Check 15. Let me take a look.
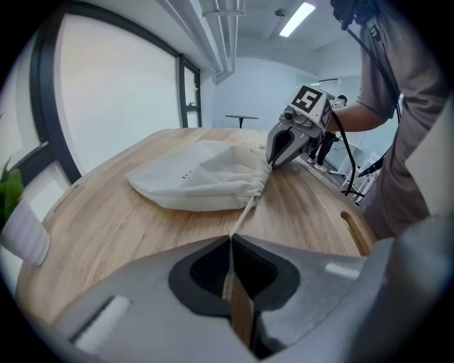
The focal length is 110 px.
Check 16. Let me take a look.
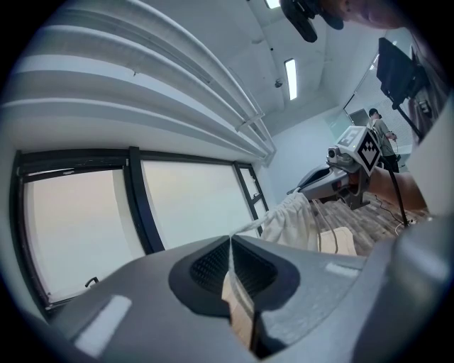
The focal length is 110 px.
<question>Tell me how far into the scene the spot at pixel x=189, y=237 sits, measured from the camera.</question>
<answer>33.5 inches</answer>
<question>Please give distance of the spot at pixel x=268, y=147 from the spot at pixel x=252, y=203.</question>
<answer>62.0 inches</answer>
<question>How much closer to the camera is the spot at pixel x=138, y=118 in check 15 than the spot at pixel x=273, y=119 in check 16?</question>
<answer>90.5 inches</answer>
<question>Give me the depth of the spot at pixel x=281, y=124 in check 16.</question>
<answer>113.9 inches</answer>
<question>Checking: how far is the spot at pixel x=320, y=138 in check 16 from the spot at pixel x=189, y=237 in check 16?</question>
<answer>145.9 inches</answer>
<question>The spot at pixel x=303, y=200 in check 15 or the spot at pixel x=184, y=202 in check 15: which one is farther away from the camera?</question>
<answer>the spot at pixel x=303, y=200 in check 15</answer>
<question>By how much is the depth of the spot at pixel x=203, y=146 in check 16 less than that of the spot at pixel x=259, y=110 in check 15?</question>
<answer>62.2 inches</answer>
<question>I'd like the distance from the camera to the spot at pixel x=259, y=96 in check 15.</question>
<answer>94.1 inches</answer>
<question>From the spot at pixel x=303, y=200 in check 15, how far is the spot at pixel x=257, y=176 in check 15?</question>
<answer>3.6 inches</answer>
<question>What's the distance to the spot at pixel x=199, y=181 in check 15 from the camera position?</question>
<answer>6.1 inches</answer>
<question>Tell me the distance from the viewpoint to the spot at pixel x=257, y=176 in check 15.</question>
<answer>7.0 inches</answer>
